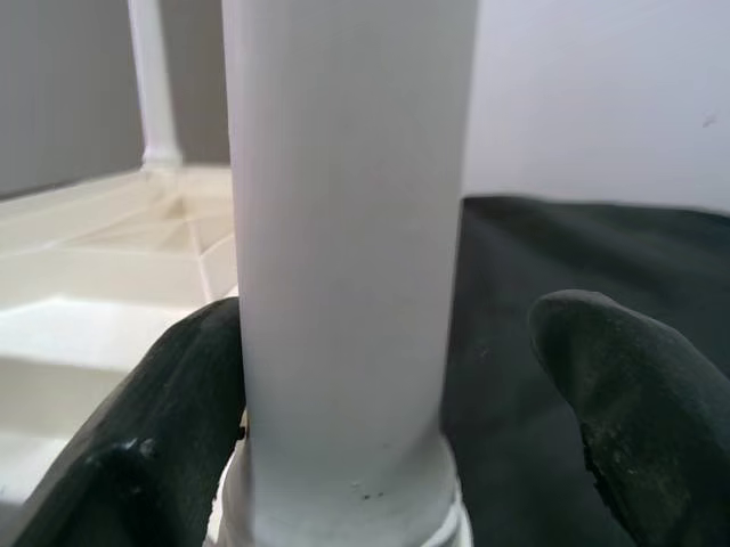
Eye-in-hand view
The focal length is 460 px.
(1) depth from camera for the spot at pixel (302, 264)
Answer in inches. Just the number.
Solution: 2.7
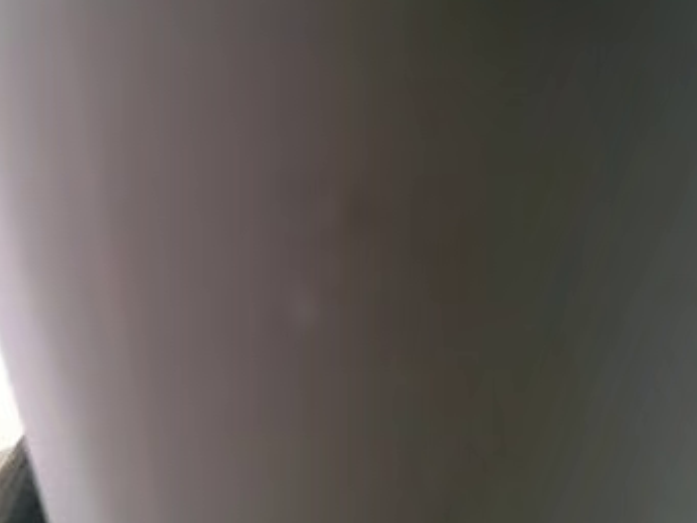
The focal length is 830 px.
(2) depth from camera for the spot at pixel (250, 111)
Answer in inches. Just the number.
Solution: 1.7
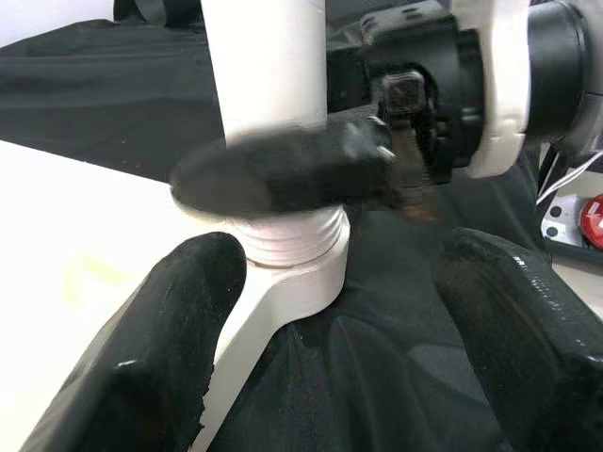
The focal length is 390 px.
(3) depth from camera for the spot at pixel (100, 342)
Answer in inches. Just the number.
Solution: 2.4
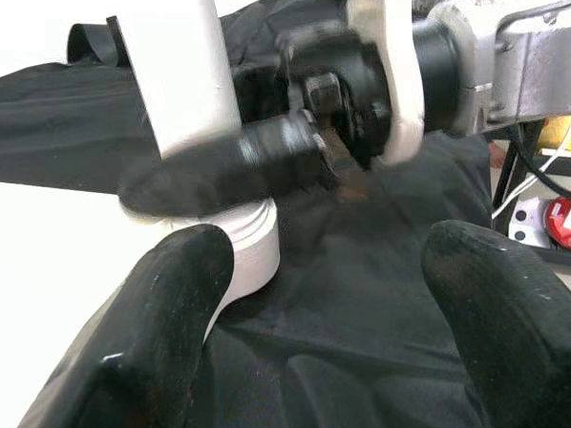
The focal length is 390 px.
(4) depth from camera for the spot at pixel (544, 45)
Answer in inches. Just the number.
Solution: 5.5
